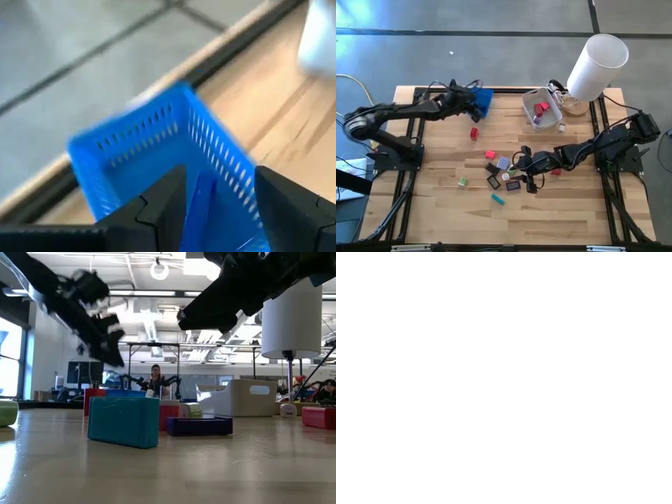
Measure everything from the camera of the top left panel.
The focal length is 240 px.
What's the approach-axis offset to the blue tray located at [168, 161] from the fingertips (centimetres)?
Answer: 13.9 centimeters
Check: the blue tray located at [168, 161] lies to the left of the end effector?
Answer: yes
